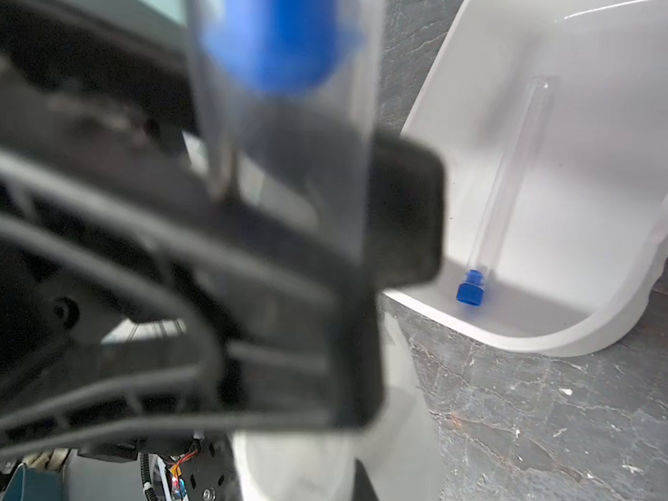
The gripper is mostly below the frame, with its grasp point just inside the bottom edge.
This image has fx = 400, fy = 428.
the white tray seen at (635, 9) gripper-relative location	right 22 cm, then up 11 cm, then forward 24 cm
